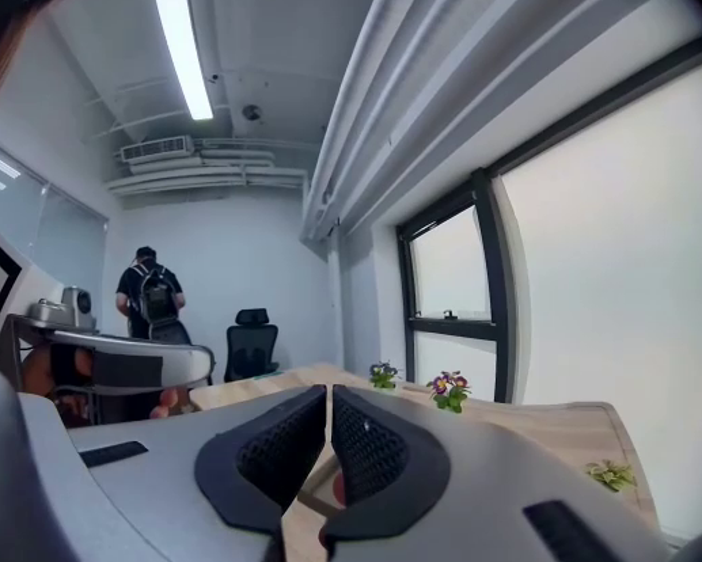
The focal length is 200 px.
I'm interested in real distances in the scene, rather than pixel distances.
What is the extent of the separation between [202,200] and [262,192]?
86.7 cm

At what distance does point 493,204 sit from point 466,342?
2.757 feet

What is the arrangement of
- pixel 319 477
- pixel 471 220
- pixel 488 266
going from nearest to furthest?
pixel 319 477 < pixel 488 266 < pixel 471 220

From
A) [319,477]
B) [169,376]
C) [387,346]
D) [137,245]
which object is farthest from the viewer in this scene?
[137,245]

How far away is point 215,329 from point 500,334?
2.766 meters

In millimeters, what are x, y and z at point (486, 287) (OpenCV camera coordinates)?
(790, 32, 1097)

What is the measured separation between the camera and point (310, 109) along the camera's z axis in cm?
193.1

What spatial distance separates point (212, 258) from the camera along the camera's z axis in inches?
89.63

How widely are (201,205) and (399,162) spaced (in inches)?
102.72

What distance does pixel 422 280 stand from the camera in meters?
1.684

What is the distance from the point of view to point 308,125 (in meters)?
2.176

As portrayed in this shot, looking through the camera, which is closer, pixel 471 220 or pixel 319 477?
pixel 319 477

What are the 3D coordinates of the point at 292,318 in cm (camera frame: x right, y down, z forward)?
(-74.0, 47.9, 251.1)

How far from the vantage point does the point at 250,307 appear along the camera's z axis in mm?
2358

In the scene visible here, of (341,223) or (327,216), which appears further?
(341,223)

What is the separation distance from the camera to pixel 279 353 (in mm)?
2392

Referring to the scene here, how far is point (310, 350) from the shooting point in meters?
2.527

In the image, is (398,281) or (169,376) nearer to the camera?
(169,376)

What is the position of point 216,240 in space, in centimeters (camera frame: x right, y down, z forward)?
(-174.8, -54.1, 232.3)

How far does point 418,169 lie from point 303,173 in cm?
167.8

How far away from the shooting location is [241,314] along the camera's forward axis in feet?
6.143

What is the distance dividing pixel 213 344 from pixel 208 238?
1388 millimetres

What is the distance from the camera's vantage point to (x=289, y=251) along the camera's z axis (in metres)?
2.613
